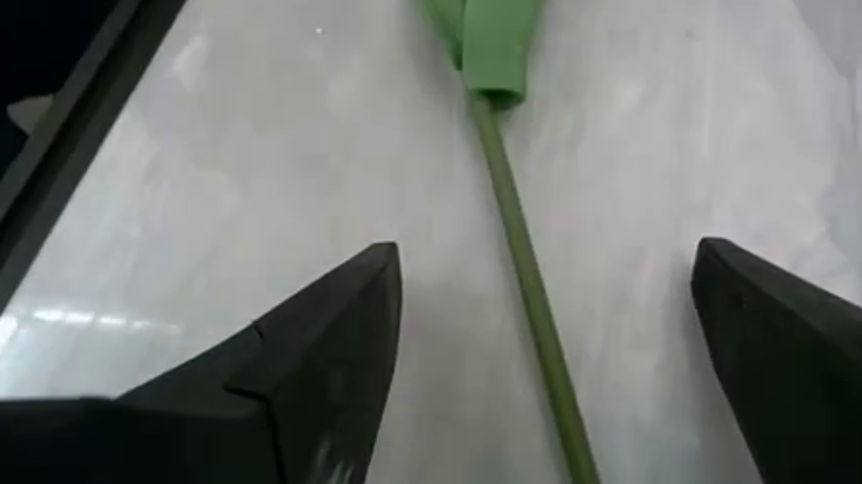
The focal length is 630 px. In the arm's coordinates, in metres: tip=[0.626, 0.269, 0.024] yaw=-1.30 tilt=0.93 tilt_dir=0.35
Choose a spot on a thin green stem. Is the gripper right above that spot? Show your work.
Thin green stem: pixel (558, 385)
Going straight down, the gripper lands at: (553, 288)
Error right in the image: about 0.001 m
Error up in the image: about -0.017 m
Image right, in the arm's axes = (cos(yaw), sin(yaw)) = (cos(-1.30), sin(-1.30)) = (0.267, -0.964)
Image up, in the arm's axes = (-sin(yaw), cos(yaw)) = (0.964, 0.267)
Move = error right * image right + error up * image up = 0.001 * (0.267, -0.964) + (-0.017) * (0.964, 0.267) = (-0.016, -0.006) m
Goal = tip + move = (0.626, 0.269) + (-0.016, -0.006) = (0.610, 0.263) m
Distance to move = sqrt((-0.016)^2 + (-0.006)^2) = 0.017 m
Lined up (within 0.02 m)? 0.017 < 0.02, so yes
